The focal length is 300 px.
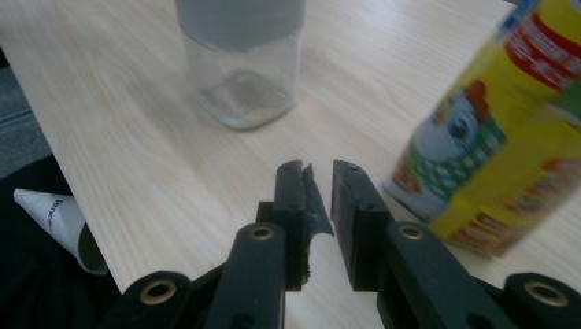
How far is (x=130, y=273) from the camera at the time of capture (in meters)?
0.156

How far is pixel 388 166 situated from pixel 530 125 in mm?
117

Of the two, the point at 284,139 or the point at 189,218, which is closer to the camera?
the point at 189,218

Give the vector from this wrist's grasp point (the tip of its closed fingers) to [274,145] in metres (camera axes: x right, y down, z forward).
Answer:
(-0.020, -0.020, 0.109)

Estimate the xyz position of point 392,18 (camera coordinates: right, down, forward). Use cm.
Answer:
(13.1, -18.7, 37.9)

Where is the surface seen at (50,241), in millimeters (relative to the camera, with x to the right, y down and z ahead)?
(-231, 75, 285)

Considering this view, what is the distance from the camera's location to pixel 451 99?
0.128 metres

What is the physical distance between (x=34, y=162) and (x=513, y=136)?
44.5cm

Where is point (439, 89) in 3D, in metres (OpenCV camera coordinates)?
(0.142, -0.071, 0.283)

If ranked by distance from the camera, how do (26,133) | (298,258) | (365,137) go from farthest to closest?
(26,133), (365,137), (298,258)

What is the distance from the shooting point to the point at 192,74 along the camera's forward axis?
227 mm

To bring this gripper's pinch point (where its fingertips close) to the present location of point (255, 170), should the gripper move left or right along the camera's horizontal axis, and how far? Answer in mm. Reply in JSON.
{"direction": "left", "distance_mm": 32}

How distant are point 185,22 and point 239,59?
0.040 m

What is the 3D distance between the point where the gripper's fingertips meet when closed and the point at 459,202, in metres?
0.078

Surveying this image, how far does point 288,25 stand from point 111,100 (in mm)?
162

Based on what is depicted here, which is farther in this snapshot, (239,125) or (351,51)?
(351,51)

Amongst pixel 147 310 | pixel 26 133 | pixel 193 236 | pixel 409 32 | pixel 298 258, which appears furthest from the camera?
pixel 26 133

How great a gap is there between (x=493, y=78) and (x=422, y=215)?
0.289 ft

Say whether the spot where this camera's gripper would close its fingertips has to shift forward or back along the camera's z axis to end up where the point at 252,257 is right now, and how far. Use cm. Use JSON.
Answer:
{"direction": "back", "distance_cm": 5.3}

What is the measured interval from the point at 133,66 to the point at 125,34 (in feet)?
0.209

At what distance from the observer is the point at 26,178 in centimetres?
32.8

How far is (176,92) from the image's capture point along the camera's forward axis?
25.5cm

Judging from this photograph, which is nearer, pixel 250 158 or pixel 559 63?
pixel 559 63

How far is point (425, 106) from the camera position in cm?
26.5

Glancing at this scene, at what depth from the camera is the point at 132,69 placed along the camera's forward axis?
274 mm

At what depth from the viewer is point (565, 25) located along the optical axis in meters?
0.083

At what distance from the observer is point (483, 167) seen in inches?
4.83
